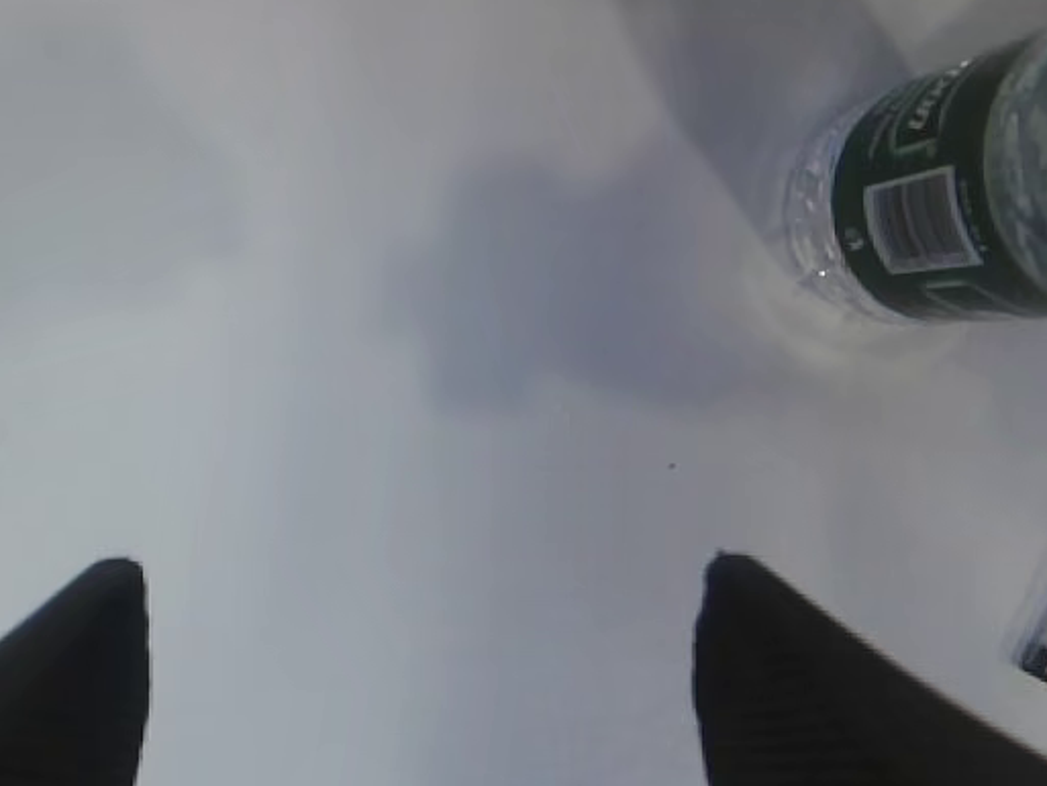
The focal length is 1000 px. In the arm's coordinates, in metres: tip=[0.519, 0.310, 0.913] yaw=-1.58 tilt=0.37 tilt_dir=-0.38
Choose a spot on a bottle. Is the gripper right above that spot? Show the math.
Bottle: pixel (923, 194)
Going straight down, the gripper lands at: (340, 475)
Error right in the picture ≈ 0.115 m
Error up in the picture ≈ 0.066 m
Picture right, in the arm's axes = (cos(yaw), sin(yaw)) = (cos(-1.58), sin(-1.58)) = (-0.009, -1.000)
Picture up, in the arm's axes = (-sin(yaw), cos(yaw)) = (1.000, -0.009)
Move = error right × picture right + error up × picture up = 0.115 × (-0.009, -1.000) + 0.066 × (1.000, -0.009) = (0.065, -0.116) m
Target = tip + move = (0.519, 0.310) + (0.065, -0.116) = (0.584, 0.194) m
Length of the move = √(0.065² + (-0.116)²) = 0.133 m
Lined up (within 0.02 m)? 0.133 ≥ 0.02, so no
